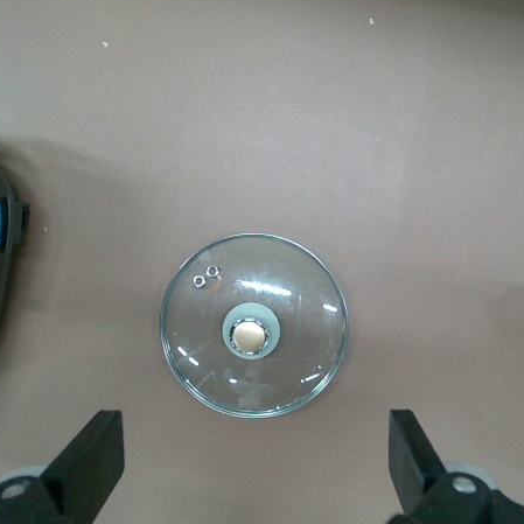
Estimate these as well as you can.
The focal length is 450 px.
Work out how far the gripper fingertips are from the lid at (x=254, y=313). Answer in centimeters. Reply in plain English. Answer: The Euclidean distance from the gripper fingertips to the lid at (x=254, y=313) is 39.4 centimeters.
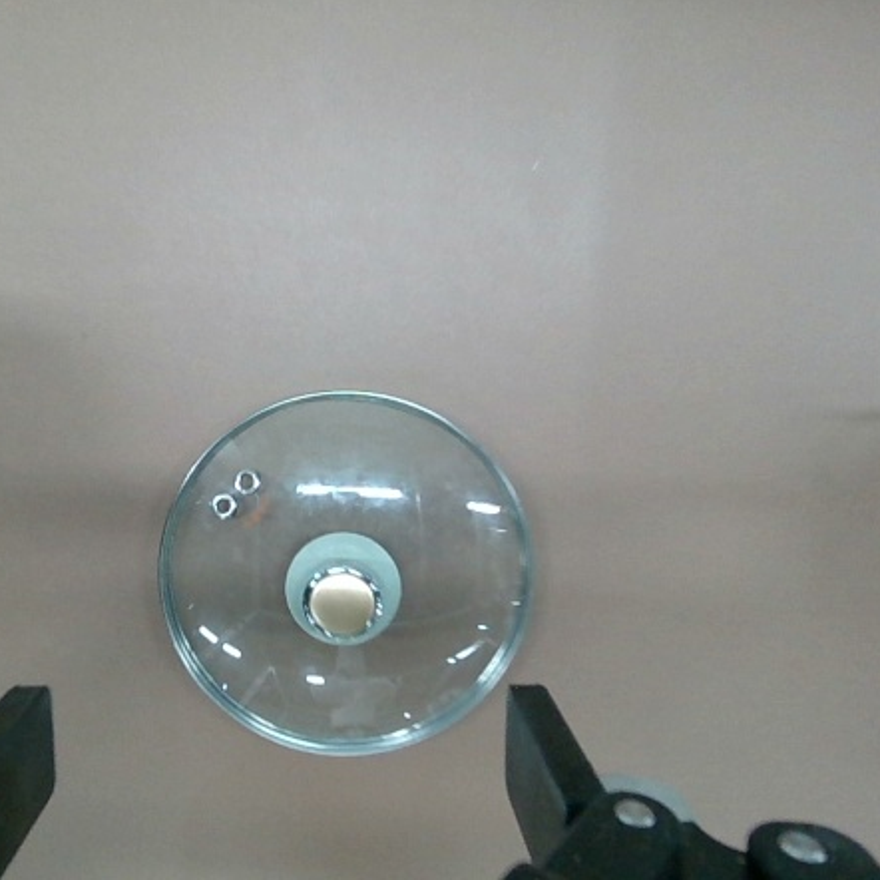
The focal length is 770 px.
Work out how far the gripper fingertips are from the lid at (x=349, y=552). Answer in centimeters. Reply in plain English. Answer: The Euclidean distance from the gripper fingertips to the lid at (x=349, y=552) is 30.9 centimeters.
